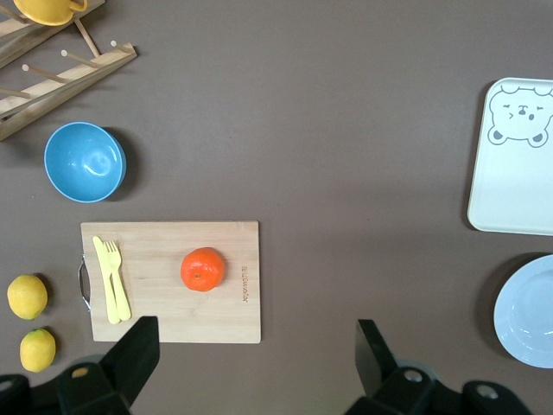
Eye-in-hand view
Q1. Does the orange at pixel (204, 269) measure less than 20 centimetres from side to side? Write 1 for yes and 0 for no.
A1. 1

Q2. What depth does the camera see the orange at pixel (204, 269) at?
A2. Roughly 56.7 centimetres

